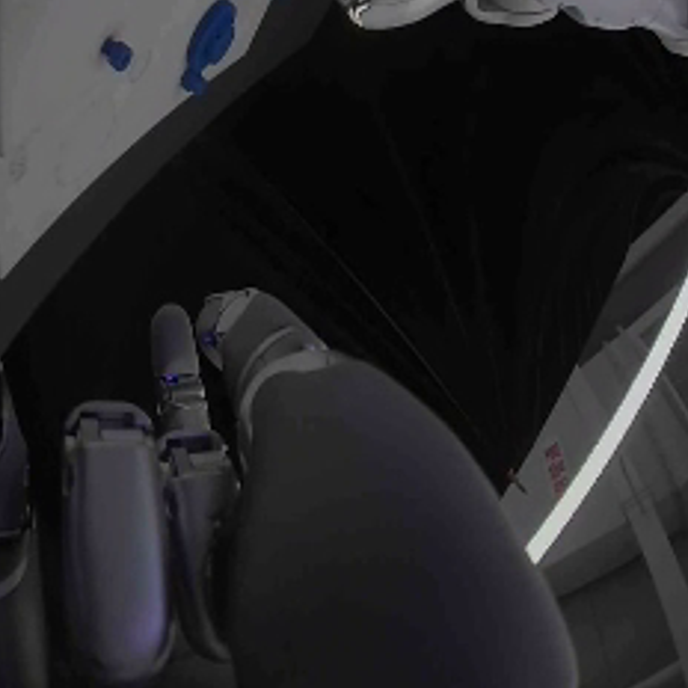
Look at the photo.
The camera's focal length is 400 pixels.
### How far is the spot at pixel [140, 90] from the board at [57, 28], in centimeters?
roughly 15.0 centimetres

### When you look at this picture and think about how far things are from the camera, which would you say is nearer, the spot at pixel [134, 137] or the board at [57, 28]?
The board at [57, 28] is closest.

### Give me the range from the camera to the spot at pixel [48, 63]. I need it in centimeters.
It's 13.7 centimetres away.

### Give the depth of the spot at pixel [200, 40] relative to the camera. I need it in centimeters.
I'd estimate 29.0 centimetres.

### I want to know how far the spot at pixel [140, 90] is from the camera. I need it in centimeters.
It's roughly 26.6 centimetres from the lens.

